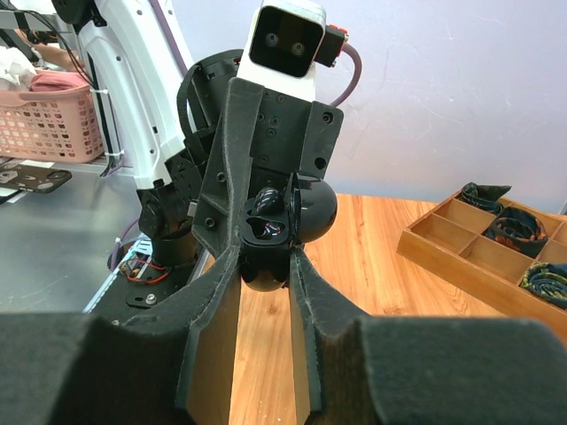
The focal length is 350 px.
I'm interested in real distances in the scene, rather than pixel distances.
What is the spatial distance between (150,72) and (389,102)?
1.560 ft

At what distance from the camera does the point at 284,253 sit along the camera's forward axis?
129 millimetres

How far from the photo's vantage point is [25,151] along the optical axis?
2.542ft

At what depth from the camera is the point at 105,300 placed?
0.460m

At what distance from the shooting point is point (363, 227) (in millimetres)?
649

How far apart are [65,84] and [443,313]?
83.4cm

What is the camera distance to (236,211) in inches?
6.72

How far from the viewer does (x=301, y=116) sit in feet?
0.735

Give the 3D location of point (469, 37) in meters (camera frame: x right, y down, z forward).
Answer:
(0.333, -0.304, 0.600)

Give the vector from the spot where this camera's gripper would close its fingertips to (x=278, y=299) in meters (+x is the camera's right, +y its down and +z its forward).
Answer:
(0.003, 0.106, 0.336)

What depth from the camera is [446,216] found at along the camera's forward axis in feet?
2.154

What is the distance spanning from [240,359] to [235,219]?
0.958 feet

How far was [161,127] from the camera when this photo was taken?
0.380 m

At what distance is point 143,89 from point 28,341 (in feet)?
1.300

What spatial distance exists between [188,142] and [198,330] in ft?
0.949

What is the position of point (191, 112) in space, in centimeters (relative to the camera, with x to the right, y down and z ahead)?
(-8.4, -9.2, 32.6)

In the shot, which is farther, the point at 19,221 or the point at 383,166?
the point at 383,166

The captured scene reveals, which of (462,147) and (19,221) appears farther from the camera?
(462,147)

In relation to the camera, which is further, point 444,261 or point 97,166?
point 97,166

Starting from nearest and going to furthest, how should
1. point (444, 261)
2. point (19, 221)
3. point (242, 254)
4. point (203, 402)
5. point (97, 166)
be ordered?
point (203, 402), point (242, 254), point (444, 261), point (19, 221), point (97, 166)

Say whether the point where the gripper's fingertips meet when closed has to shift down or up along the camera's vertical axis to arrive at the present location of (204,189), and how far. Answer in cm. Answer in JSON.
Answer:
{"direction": "up", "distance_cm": 3.2}

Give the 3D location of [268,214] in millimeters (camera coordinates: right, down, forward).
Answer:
(-5, 2, 139)

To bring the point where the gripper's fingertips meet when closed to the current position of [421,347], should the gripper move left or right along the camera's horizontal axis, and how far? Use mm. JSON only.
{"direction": "right", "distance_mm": 20}

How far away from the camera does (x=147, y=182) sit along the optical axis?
42.5 cm

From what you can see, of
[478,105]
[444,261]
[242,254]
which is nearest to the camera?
[242,254]

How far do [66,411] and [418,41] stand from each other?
715mm

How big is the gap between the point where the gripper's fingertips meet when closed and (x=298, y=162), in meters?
0.092
